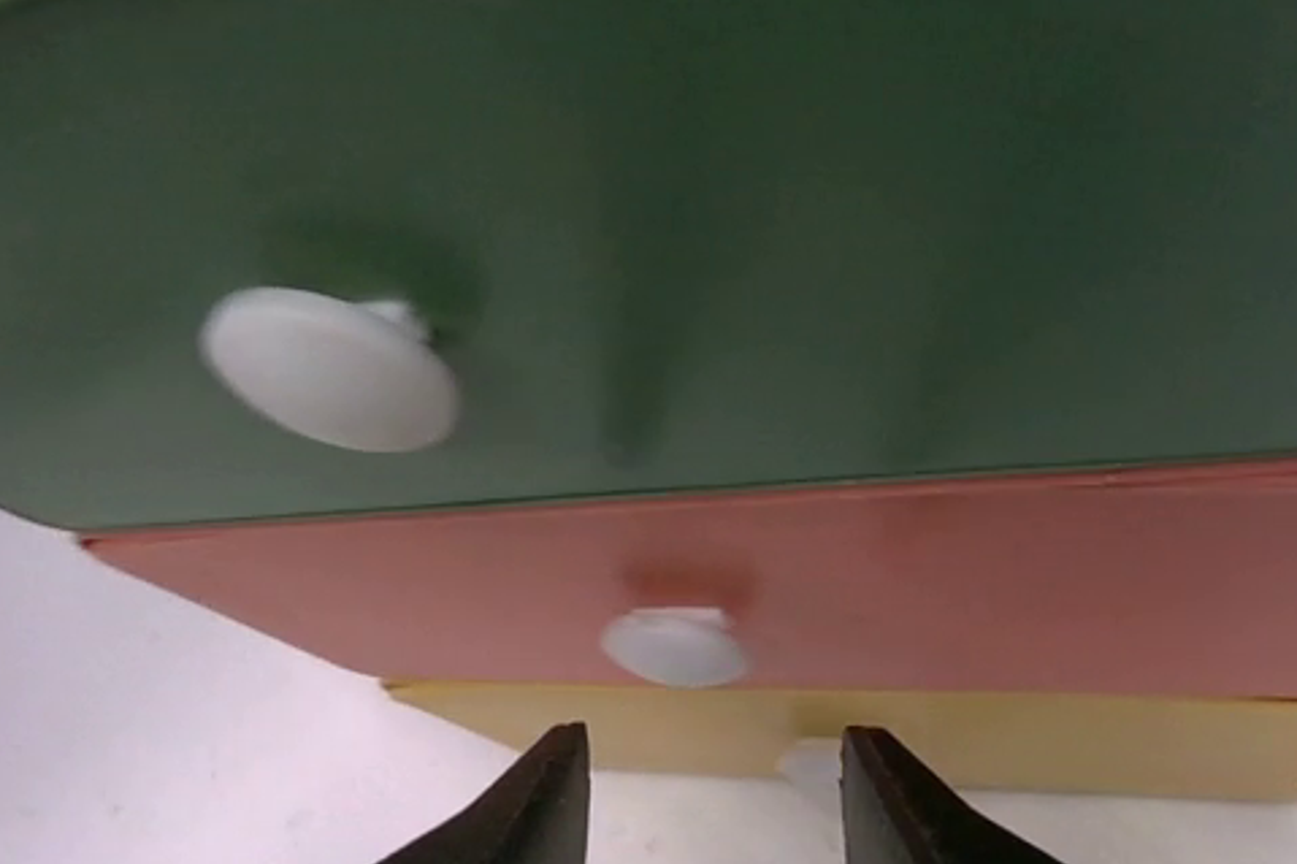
I'm curious how long the small white knob @ 339,372 is.

2.4 cm

distance camera the small white knob @ 339,372
(A) 4.6 cm
(B) 9.8 cm
(C) 2.1 cm

(B)

